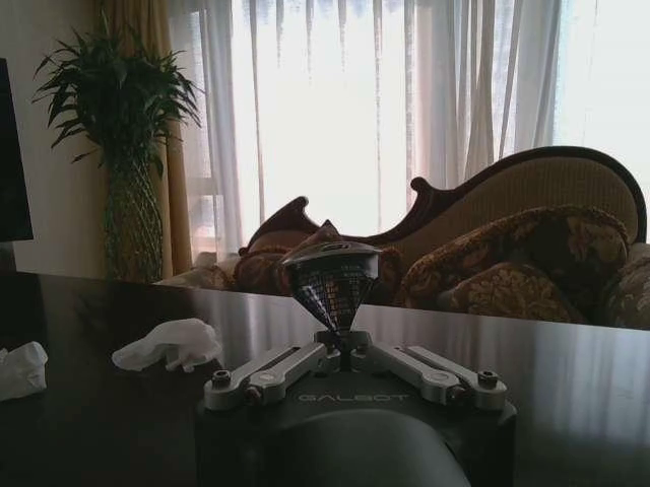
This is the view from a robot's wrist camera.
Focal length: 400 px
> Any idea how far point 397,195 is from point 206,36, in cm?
That's roughly 163.7 cm.
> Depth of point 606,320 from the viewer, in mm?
Maybe 1145 mm.
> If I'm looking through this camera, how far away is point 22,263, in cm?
Approximately 235.6 cm.
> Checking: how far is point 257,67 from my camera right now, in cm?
The depth is 248.9 cm.
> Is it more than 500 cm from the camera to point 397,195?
No.
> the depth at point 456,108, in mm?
Somewhere near 2131 mm.
